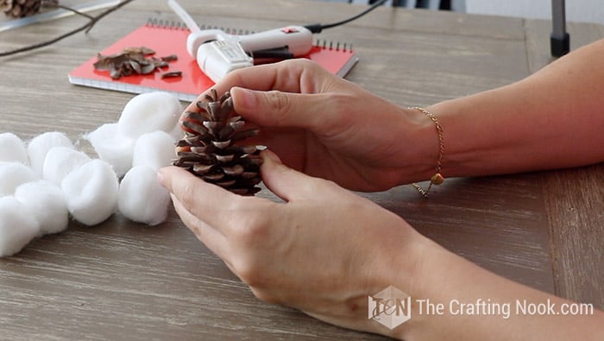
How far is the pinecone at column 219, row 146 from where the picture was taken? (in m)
The pinecone at column 219, row 146 sits about 0.595 m away.
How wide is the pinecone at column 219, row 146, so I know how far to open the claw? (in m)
I'd say 0.048 m.
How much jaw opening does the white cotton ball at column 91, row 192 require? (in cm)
About 3.8 cm.
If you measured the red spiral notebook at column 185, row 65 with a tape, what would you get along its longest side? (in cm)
around 22.2 cm
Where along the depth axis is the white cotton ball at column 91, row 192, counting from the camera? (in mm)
629 mm, roughly.
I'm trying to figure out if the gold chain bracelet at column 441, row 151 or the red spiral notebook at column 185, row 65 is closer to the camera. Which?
The gold chain bracelet is nearer the lens.
